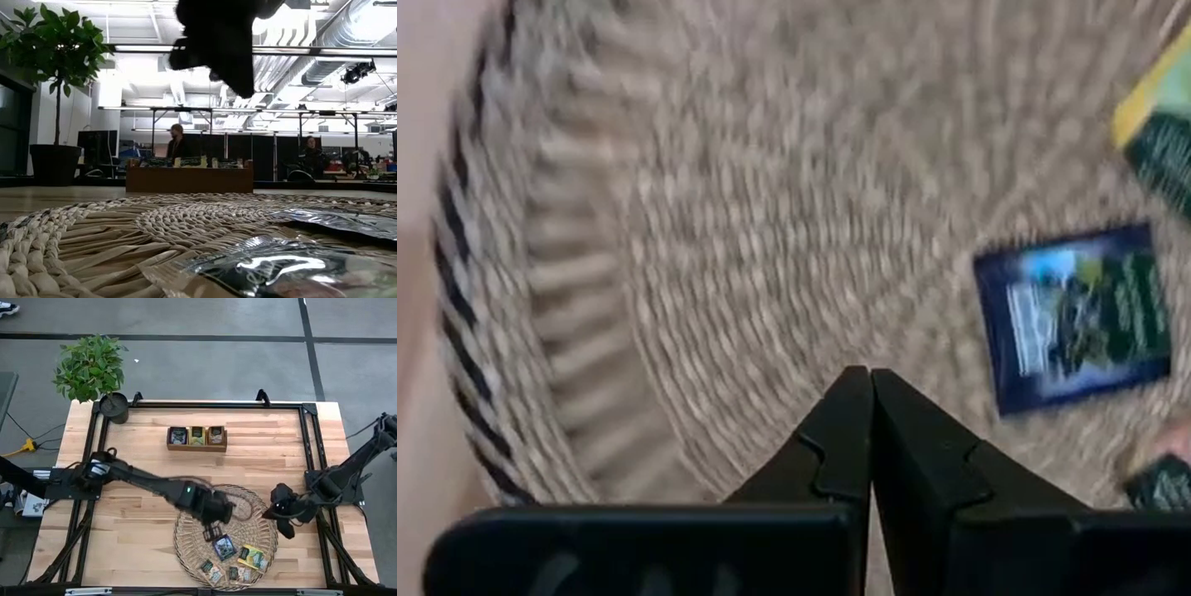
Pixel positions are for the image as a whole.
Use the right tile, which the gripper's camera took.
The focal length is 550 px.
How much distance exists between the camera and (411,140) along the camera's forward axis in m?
0.196

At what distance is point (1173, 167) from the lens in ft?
0.690

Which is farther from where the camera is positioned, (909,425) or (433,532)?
(433,532)

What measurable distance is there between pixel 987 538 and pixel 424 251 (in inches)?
8.27

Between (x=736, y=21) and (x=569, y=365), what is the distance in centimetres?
13.9

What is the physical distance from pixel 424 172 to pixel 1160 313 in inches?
11.11

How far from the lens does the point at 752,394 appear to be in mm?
203

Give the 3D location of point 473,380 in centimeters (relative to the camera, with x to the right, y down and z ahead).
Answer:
(-11.2, 2.9, 19.7)

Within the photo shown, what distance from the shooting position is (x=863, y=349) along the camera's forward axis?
205 mm

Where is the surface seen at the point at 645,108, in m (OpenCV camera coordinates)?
(-0.053, -0.068, 0.200)

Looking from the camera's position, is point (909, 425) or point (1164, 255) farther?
point (1164, 255)

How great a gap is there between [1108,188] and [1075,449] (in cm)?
10.6

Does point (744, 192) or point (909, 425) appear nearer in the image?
point (909, 425)

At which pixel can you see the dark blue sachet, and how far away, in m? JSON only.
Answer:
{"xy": [1077, 315], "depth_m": 0.207}

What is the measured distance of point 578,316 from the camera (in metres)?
0.199

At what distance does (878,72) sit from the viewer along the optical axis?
0.206 meters

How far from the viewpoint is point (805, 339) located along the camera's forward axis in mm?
204

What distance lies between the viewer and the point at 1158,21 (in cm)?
21.5
